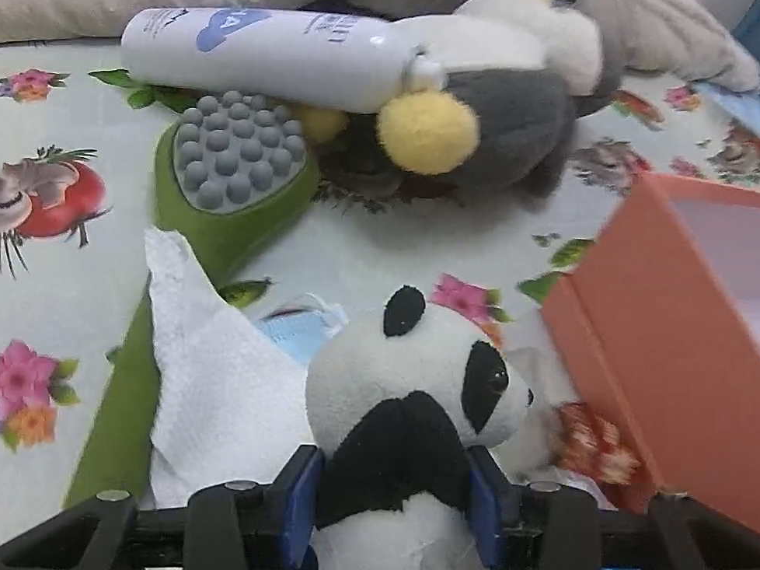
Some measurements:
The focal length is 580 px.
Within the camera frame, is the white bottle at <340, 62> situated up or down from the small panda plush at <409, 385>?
up
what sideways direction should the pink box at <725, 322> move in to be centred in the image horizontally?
left
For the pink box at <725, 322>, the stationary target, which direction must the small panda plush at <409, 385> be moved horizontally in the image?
right
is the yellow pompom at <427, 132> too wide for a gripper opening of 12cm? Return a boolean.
false
